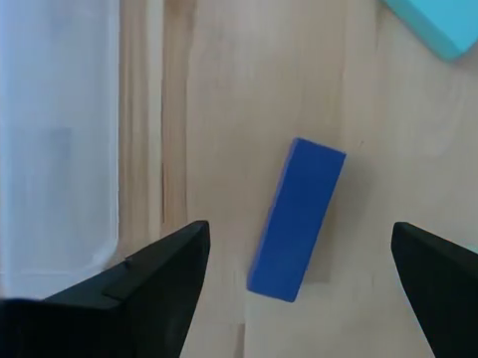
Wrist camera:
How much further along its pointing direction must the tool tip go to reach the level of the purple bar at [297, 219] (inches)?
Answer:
1.7 inches or so.
